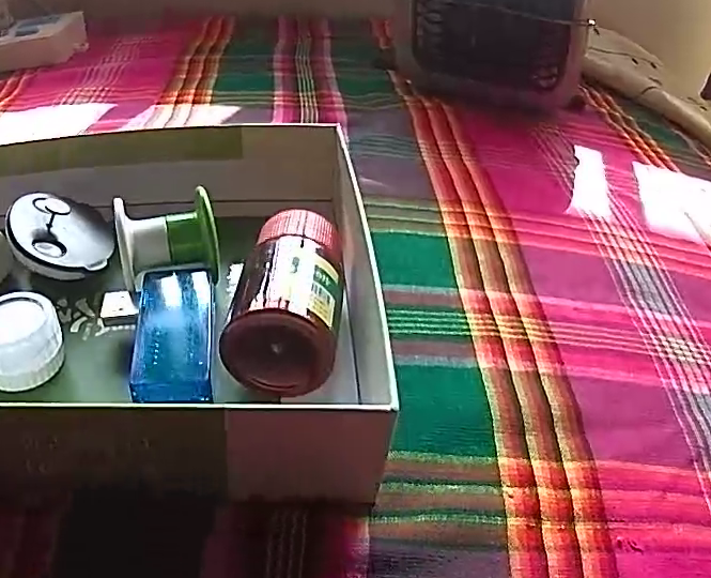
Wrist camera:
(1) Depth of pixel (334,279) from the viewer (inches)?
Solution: 7.4
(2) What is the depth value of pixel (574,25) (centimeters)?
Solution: 35.9
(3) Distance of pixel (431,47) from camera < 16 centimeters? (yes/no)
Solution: No.
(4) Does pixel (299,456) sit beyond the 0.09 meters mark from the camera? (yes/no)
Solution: Yes.
